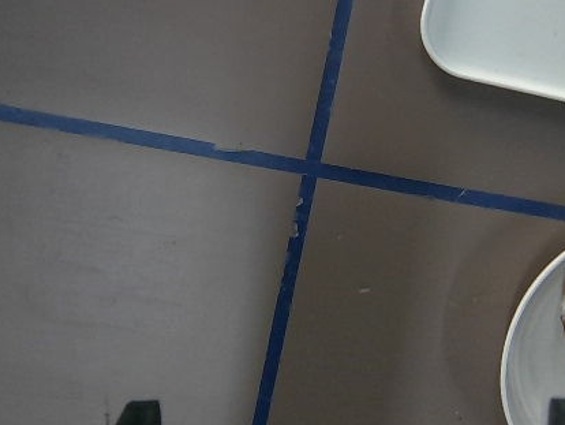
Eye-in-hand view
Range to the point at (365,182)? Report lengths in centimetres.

Approx. 40.1 centimetres.

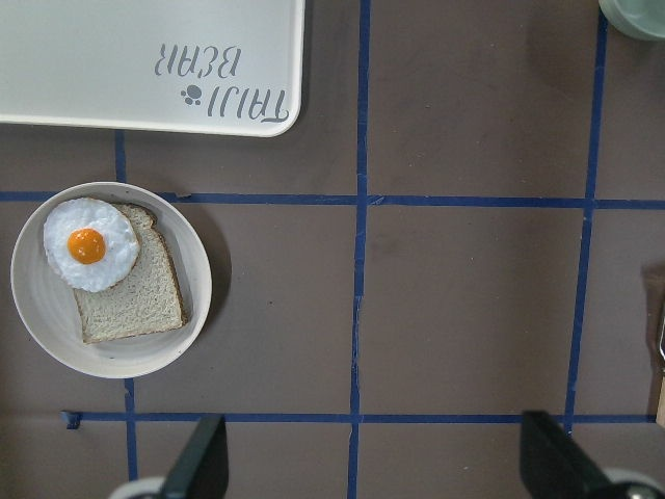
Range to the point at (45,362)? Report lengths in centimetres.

Approx. 51.2 centimetres.

